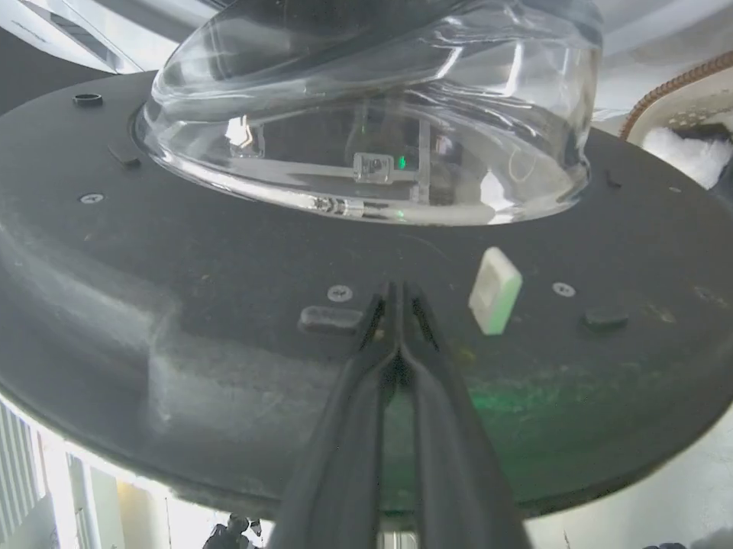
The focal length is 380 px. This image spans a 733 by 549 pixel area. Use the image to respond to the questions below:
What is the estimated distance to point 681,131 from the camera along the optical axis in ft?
1.20

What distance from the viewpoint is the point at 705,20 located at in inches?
11.00

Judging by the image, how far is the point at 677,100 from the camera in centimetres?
37.8

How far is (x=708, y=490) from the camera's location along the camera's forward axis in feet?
1.53

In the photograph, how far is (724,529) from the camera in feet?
1.45

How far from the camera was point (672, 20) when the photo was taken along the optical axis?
29.0cm
